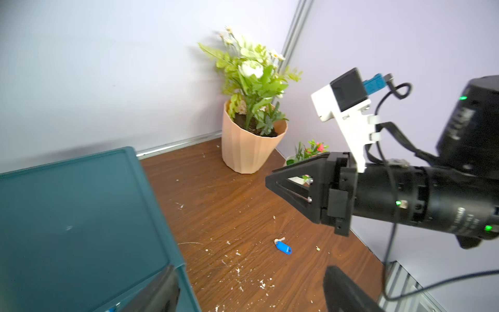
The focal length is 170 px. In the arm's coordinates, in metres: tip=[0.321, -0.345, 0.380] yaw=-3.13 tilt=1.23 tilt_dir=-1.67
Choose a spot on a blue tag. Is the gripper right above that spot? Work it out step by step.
Blue tag: pixel (283, 247)
Going straight down, the gripper lands: below the picture
Offset right in the picture ~ 0.207 m
Offset up in the picture ~ 0.156 m
Picture right, in the arm's axes = (cos(yaw), sin(yaw)) = (cos(-3.13), sin(-3.13)) = (-1.000, -0.012)
Picture up, in the arm's axes = (-sin(yaw), cos(yaw)) = (0.012, -1.000)
Move = offset right * picture right + offset up * picture up = 0.207 * (-1.000, -0.012) + 0.156 * (0.012, -1.000) = (-0.205, -0.158) m
Goal = tip + move = (0.321, -0.345) + (-0.205, -0.158) = (0.116, -0.503) m
Distance to move = sqrt((-0.205)**2 + (-0.158)**2) = 0.259 m
Lined up (within 0.02 m)? 0.259 >= 0.02, so no
